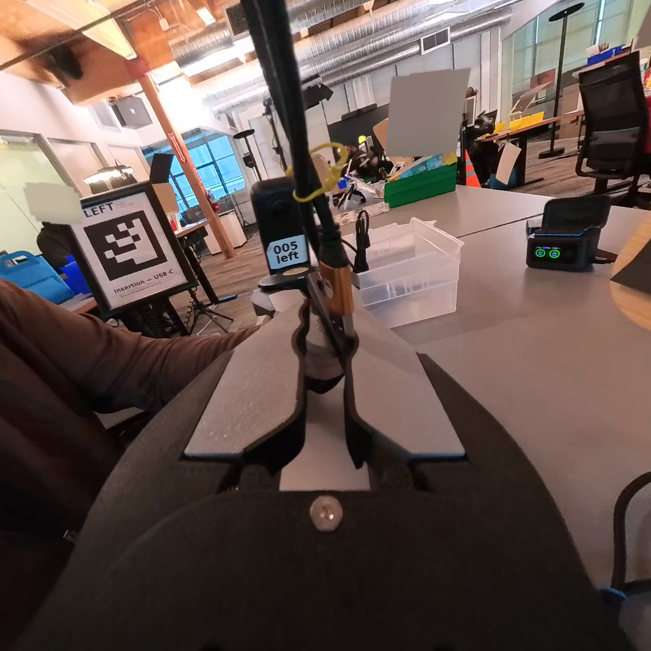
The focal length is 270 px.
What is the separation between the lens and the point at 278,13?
0.203ft

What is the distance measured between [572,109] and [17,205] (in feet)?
25.01

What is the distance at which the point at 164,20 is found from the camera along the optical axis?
3.61 m

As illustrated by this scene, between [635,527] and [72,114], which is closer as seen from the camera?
[635,527]

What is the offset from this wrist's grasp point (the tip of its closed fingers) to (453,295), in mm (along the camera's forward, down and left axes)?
(230, -28, -180)

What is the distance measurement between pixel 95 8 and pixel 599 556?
18.761ft

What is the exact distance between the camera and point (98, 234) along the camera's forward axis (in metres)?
0.71

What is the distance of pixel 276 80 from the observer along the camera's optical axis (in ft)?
0.23

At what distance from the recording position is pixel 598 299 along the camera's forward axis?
0.34 meters

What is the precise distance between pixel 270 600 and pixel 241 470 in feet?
0.08

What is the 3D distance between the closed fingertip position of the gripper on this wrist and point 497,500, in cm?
11.5

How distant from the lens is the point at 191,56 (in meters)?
3.52

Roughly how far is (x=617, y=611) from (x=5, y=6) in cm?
564.6

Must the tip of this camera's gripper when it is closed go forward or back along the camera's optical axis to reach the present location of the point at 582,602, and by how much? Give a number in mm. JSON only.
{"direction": "back", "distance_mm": 110}

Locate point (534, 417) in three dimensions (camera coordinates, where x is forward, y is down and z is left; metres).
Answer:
(0.235, 0.079, -0.180)

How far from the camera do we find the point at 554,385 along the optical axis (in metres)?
0.26

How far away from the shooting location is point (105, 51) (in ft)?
12.51

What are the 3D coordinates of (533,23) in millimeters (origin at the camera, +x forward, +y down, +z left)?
(4868, -5376, -3702)

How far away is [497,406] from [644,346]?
0.16 meters

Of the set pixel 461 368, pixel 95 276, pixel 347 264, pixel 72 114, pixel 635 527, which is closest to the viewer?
pixel 347 264

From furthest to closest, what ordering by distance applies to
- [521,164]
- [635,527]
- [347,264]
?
[521,164]
[635,527]
[347,264]

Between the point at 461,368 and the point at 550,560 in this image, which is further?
the point at 461,368

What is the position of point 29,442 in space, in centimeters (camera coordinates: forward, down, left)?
(28.3, 12.1, 30.7)

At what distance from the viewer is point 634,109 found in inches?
63.03

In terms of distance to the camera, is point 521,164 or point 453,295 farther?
point 521,164

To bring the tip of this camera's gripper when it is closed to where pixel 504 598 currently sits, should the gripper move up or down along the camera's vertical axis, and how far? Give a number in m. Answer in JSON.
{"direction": "down", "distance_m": 0.055}

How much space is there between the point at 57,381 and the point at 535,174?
18.104 feet
